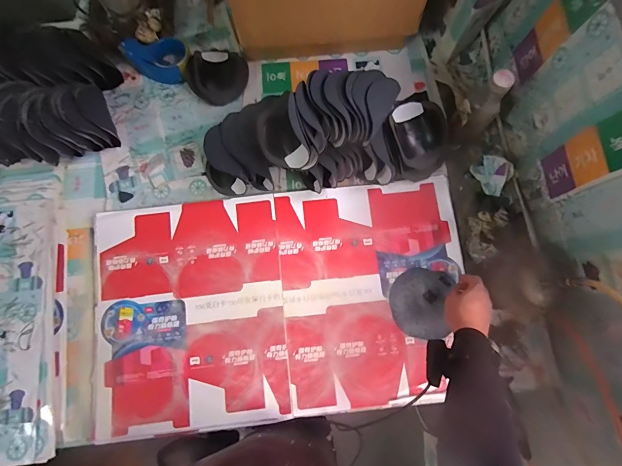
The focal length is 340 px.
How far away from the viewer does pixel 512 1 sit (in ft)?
2.478

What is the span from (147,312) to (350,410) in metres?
0.466

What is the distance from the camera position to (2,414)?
68.6 centimetres

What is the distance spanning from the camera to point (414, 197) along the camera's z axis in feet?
2.531

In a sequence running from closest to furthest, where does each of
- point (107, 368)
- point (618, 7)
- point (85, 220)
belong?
point (618, 7), point (107, 368), point (85, 220)

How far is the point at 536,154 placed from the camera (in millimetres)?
718

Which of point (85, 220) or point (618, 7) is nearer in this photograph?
point (618, 7)

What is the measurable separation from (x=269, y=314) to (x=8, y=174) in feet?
2.350

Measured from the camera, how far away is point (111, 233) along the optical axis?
74.3 cm

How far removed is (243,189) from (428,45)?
2.014ft

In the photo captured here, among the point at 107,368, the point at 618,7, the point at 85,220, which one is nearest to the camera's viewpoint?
the point at 618,7

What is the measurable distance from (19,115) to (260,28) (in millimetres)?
553

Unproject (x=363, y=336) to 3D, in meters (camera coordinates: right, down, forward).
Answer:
(0.111, 0.217, 0.707)

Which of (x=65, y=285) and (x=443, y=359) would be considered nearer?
(x=443, y=359)

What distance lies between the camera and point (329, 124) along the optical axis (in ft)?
2.133

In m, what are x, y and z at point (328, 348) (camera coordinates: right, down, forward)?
(0.036, 0.241, 0.700)

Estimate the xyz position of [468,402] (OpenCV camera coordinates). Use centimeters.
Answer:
(21.2, 22.8, 45.2)

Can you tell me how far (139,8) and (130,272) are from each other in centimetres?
64.3

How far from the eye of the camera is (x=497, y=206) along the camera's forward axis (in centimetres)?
77.3

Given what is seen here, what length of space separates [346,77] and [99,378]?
2.556ft

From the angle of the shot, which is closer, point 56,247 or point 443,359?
point 443,359

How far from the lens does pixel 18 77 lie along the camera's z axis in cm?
76.0

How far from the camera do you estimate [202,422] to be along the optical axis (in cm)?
67.0
